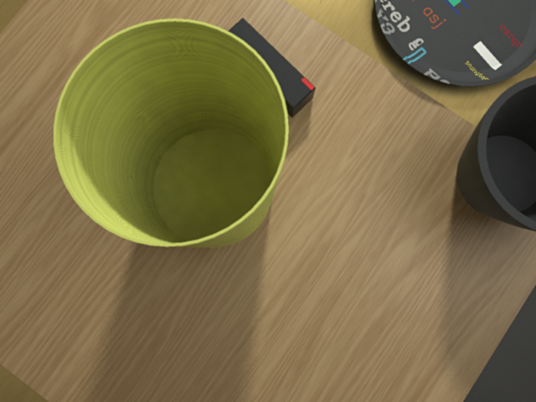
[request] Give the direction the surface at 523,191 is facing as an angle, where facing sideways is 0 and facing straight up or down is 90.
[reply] 90°.
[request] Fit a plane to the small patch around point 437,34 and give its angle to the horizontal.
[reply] 0°.
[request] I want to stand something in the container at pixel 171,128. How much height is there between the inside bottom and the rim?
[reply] 142 millimetres.
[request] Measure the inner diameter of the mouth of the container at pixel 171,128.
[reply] 93 millimetres.
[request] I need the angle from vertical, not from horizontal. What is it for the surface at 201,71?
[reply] 2°.
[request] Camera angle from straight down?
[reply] 8°.
